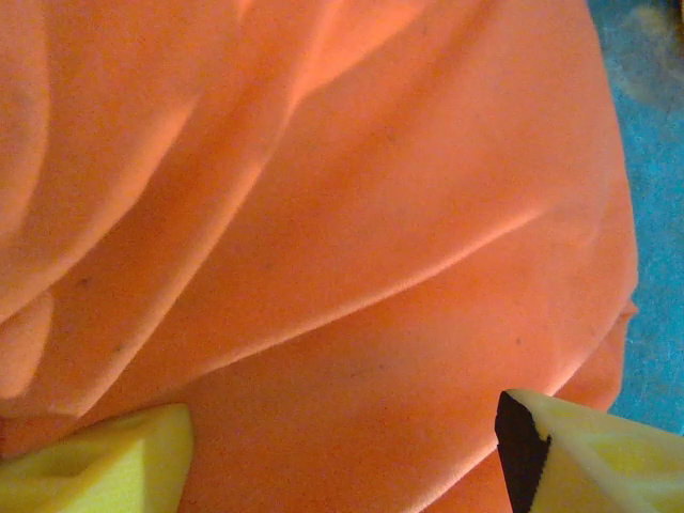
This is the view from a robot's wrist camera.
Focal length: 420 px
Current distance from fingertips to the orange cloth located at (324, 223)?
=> 4.4 cm.
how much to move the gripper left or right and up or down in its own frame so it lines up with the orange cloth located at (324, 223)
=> Left: 0.5 cm / up: 3.4 cm.
